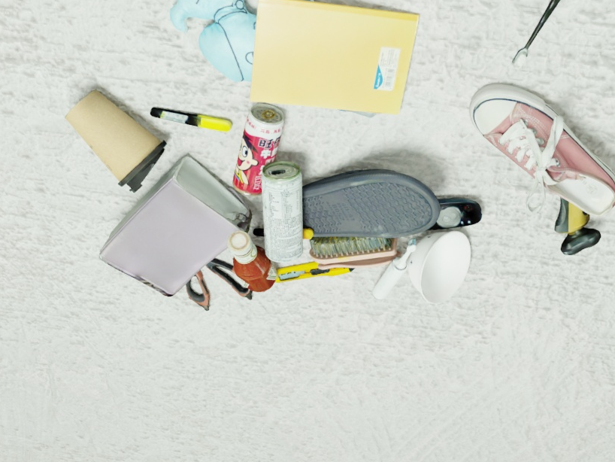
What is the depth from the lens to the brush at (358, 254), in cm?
108.7
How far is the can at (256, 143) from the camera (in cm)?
100.5
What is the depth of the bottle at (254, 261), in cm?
106.7
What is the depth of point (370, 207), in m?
0.981
